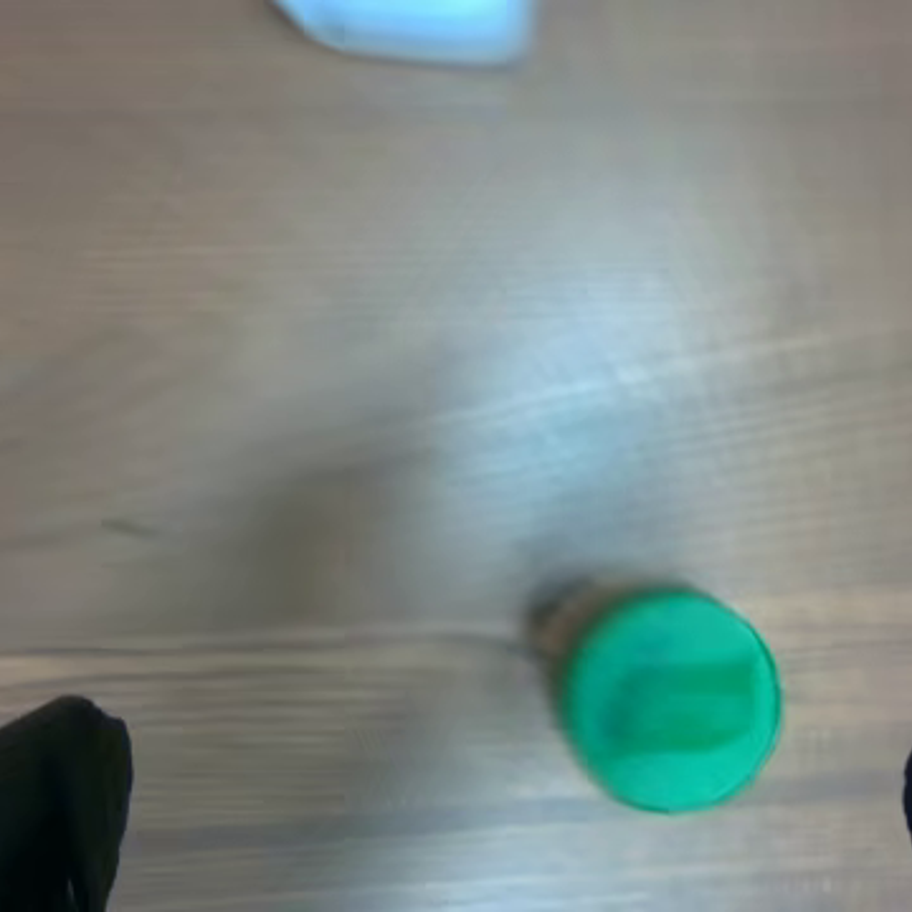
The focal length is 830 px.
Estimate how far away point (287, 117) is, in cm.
32.5
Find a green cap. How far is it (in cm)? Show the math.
Location: (672, 687)
Endpoints: (595, 624), (751, 780)
Size in the image = √((751 − 595)² + (780 − 624)²) = 221 px
Physical size ≈ 6.7 cm
Depth = focal length × physical size / size in the image = 830 × 6.7 / 221 = 25.2 cm
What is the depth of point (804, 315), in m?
0.341
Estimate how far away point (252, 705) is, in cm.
31.5
